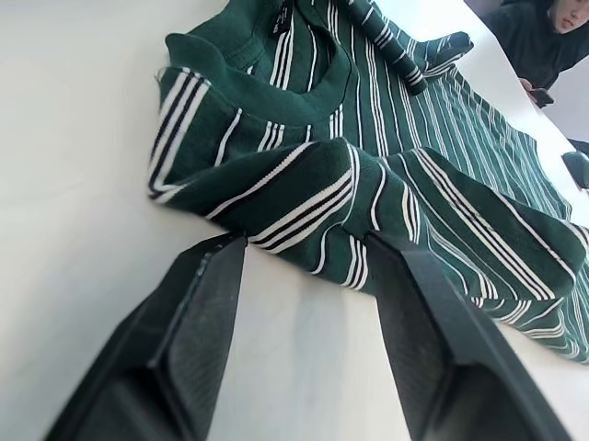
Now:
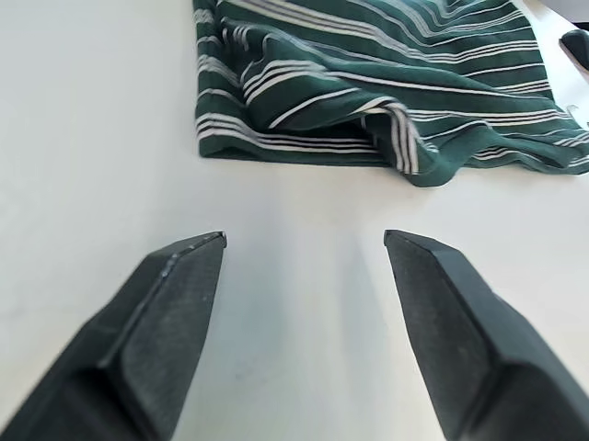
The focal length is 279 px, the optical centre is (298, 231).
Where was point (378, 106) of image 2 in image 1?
moved
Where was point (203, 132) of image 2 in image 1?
moved
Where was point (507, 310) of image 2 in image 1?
on the gripper
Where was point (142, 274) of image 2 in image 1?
on the gripper
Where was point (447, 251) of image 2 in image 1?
on the gripper
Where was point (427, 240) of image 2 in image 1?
on the gripper
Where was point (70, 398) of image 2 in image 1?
on the gripper
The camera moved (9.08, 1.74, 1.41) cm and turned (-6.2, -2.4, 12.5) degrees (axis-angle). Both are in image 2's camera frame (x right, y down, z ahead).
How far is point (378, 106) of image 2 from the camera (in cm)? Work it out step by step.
Same point in image 1: it moved, so can't triangulate
Estimated depth ≈ 12.4 cm
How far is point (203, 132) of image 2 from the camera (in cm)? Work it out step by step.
Same point in image 1: it moved, so can't triangulate
Estimated depth ≈ 12.4 cm
